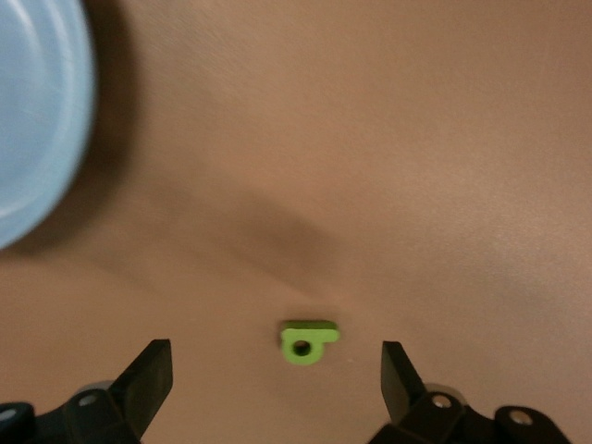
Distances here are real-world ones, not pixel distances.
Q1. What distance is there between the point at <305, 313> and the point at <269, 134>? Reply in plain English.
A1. Measured point to point, the point at <305, 313> and the point at <269, 134> are 10.3 centimetres apart.

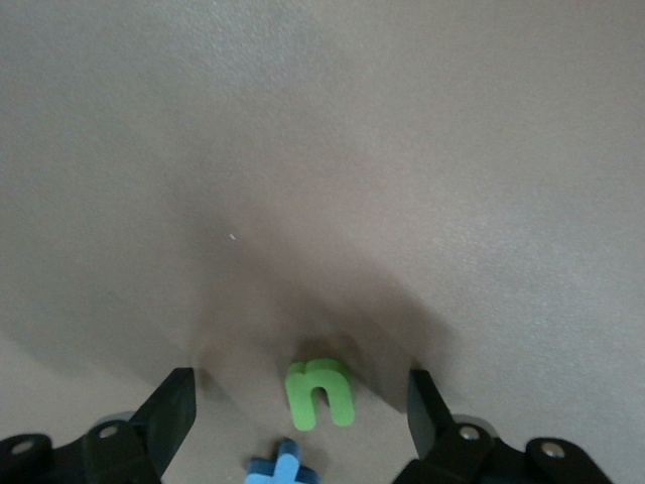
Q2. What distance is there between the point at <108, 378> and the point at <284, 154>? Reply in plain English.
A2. Measured point to point, the point at <108, 378> and the point at <284, 154> are 11.1 centimetres apart.

